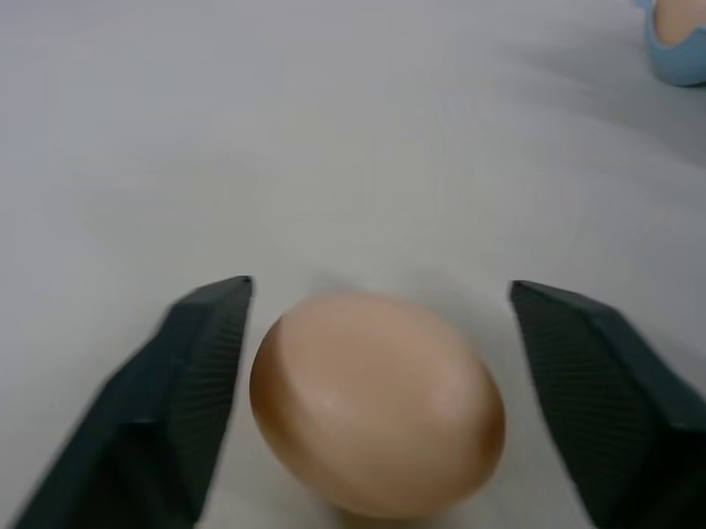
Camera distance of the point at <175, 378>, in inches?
around 2.4 inches
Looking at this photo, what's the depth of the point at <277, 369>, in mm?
around 82 millimeters
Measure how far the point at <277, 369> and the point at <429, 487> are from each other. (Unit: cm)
around 3.3 centimeters
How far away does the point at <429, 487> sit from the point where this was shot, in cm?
around 7.0 centimeters
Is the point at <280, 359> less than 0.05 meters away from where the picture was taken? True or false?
false
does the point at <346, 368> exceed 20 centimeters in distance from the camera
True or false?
false
